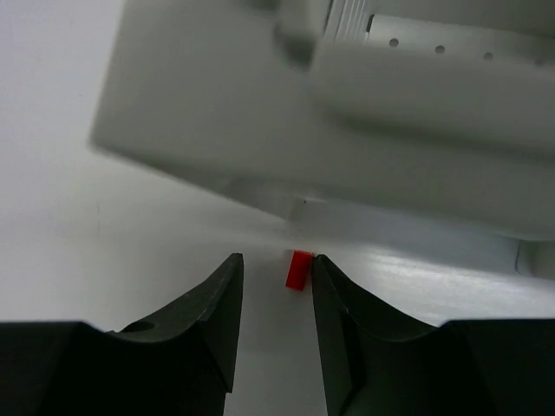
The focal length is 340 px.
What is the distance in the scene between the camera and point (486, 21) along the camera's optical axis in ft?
0.408

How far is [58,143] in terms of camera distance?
17.7 cm

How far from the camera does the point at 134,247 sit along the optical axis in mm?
166

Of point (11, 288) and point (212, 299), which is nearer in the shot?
point (212, 299)

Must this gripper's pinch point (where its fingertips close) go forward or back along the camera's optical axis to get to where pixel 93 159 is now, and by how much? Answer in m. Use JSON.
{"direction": "forward", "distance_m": 0.024}

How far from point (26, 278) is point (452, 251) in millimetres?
206

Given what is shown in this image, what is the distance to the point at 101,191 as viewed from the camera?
0.171m

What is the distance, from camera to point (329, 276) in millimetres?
113

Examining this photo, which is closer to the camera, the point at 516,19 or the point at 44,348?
the point at 44,348

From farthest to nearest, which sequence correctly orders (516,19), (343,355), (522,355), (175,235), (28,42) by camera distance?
(28,42)
(175,235)
(516,19)
(343,355)
(522,355)

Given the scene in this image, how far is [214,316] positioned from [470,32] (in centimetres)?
13.7

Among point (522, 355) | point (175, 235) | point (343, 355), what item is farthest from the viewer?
point (175, 235)

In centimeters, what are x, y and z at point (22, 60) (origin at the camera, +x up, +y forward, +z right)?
(8.3, 18.4, -14.2)

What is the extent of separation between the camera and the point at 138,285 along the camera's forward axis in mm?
164

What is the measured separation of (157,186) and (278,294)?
0.078 metres

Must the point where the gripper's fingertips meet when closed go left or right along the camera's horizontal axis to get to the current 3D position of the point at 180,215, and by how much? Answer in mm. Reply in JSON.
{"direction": "left", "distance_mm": 47}

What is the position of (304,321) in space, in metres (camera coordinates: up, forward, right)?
(-0.048, 0.151, 0.009)

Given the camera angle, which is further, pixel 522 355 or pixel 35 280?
pixel 35 280

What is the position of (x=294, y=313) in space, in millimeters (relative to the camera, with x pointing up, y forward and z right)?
(-45, 152, 5)

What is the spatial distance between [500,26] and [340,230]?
0.324 feet

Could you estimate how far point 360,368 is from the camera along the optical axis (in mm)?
63

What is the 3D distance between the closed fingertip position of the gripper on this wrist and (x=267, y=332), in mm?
33

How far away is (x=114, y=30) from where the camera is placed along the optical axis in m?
0.178

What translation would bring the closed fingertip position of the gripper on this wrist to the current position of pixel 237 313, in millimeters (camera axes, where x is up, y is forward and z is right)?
(-15, -25, -14)

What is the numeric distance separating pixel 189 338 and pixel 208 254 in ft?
0.320

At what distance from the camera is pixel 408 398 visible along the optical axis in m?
0.049

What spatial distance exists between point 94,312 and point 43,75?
129 mm
